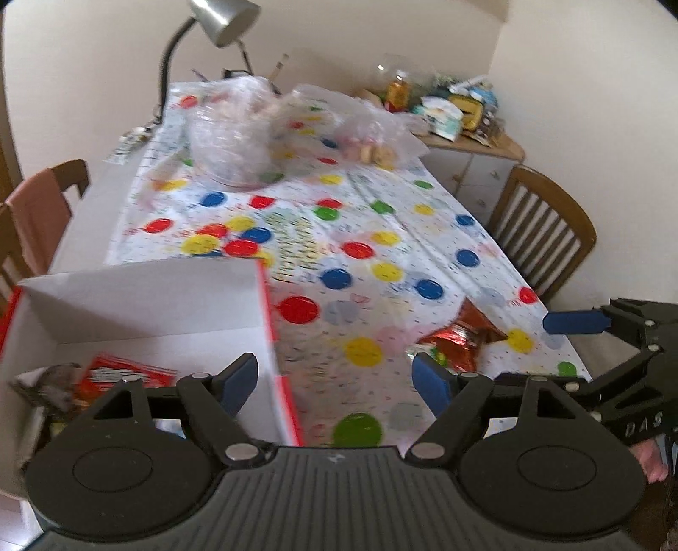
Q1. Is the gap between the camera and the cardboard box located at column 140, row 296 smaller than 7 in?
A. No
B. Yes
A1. A.

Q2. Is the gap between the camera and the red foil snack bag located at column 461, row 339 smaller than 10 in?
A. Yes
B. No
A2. B.

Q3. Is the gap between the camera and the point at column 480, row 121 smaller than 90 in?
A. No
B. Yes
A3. B.

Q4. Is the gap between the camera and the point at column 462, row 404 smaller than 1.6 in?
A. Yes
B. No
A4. B.

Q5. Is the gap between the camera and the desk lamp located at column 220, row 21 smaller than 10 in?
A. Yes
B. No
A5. B.

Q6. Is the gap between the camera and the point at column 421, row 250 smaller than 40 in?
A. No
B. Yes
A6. B.

